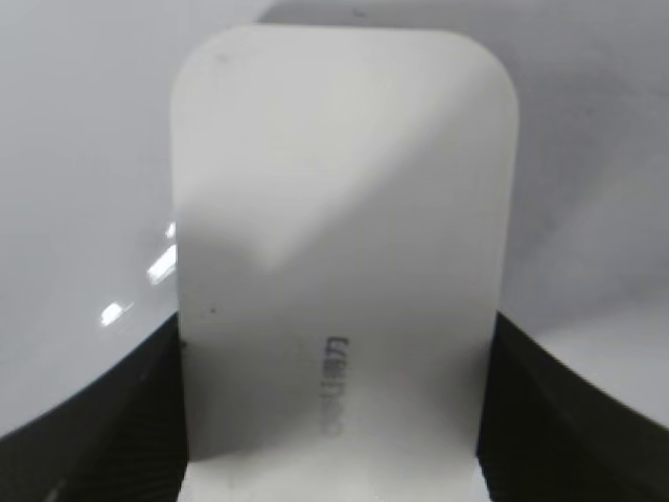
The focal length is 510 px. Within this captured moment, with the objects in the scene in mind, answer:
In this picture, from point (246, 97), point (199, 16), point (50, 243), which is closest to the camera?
point (246, 97)

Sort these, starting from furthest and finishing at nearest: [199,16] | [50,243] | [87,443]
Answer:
[50,243] → [199,16] → [87,443]

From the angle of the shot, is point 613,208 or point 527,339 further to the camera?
point 613,208

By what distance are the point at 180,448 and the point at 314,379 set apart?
2.9cm

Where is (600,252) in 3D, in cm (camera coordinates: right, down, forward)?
(6.8, 0.5, 13.4)

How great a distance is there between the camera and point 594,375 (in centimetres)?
14.5

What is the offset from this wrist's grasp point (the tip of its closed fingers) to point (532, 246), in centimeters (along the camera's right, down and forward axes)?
(5.3, -2.2, 1.4)

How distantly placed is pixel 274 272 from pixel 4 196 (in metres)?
0.09

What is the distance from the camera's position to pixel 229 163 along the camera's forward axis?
0.319 ft

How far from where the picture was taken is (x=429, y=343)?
0.10 m

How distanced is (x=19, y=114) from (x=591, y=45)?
0.14 m

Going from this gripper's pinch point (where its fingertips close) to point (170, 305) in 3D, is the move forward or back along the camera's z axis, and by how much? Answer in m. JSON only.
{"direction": "forward", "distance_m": 0.029}

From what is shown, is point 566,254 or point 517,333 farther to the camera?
point 566,254

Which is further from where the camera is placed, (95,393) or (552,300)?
(552,300)

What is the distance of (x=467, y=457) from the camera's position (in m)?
0.11

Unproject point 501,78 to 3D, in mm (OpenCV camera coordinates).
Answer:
(30, -28, 93)

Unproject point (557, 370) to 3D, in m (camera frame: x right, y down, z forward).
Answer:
(0.038, 0.024, 0.089)

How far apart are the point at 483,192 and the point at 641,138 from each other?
56mm

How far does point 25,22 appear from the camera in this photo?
13.0 cm

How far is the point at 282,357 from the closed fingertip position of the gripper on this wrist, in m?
0.02

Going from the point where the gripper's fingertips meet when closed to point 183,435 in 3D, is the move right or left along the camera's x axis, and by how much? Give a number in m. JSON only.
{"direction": "left", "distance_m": 0.029}

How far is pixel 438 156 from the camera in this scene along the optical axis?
9.6 centimetres

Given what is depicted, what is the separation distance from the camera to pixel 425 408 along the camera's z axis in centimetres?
10.8

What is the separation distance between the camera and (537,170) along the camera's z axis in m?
0.13

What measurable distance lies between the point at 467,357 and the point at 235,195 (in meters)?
0.06

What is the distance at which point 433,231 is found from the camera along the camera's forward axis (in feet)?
0.33

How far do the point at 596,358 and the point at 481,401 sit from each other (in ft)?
0.19
